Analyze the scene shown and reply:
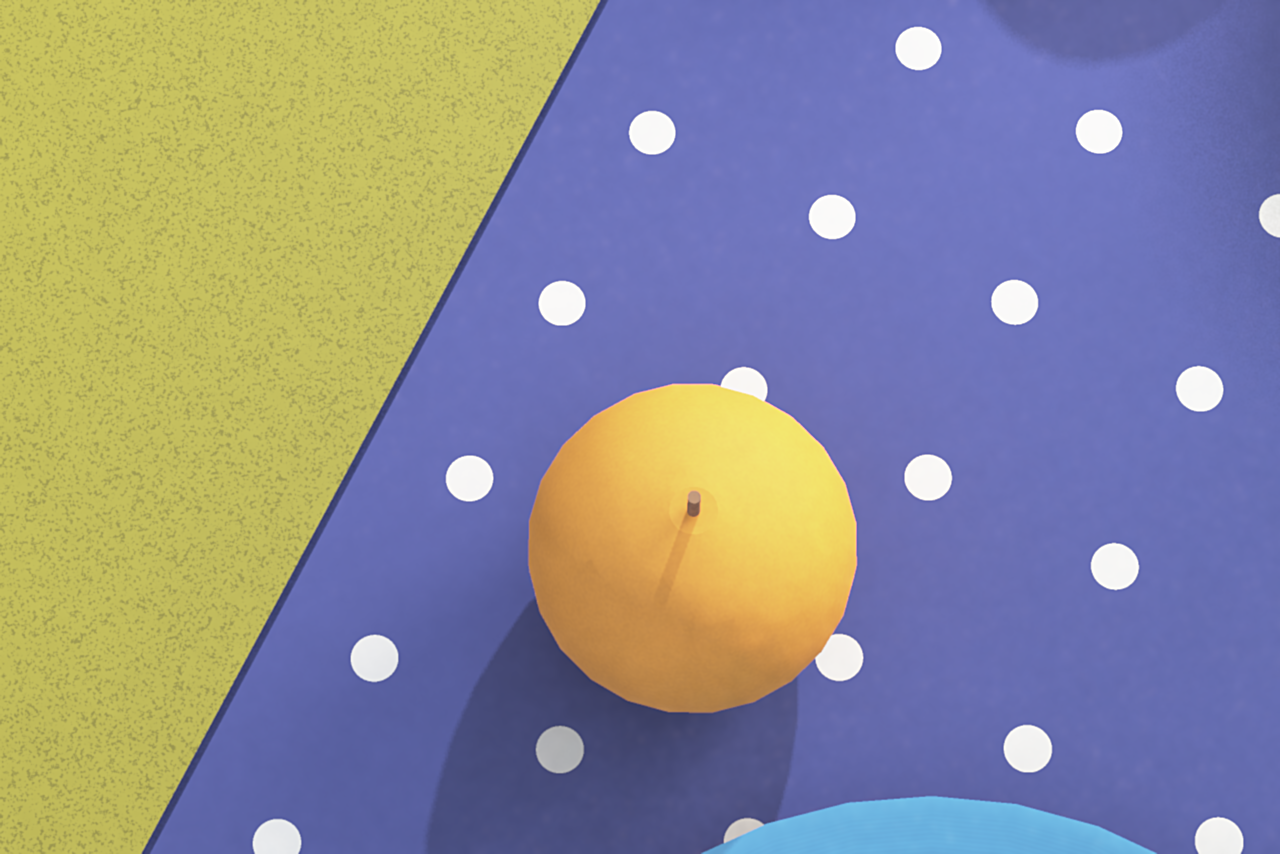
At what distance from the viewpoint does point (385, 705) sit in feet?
2.439

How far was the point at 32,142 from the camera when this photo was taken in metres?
1.693

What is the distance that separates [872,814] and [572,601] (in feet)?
0.241

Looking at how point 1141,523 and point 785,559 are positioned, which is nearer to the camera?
point 785,559

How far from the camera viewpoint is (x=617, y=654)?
701 mm

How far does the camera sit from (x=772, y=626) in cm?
69.7

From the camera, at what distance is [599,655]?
27.71 inches

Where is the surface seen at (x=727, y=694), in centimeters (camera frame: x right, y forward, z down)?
(1.7, 70.7, 5.1)

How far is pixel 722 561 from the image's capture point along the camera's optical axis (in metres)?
0.692

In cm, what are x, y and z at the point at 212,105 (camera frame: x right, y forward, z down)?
(-19.5, 169.7, -14.7)

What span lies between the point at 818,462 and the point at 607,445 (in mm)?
41

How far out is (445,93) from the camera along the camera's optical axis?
1.698 meters

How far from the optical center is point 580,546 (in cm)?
69.9

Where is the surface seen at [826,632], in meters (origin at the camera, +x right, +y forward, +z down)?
(0.036, 0.711, 0.039)

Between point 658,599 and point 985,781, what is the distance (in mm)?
88

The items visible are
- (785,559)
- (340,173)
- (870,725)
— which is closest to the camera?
(785,559)

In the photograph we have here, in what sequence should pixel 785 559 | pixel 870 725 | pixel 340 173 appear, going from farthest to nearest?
pixel 340 173 > pixel 870 725 > pixel 785 559

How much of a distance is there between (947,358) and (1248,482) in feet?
0.216

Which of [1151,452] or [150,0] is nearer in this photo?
[1151,452]

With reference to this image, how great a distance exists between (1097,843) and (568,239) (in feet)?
0.544

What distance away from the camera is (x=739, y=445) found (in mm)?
700

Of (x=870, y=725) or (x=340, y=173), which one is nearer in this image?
(x=870, y=725)

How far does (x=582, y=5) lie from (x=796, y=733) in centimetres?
100.3
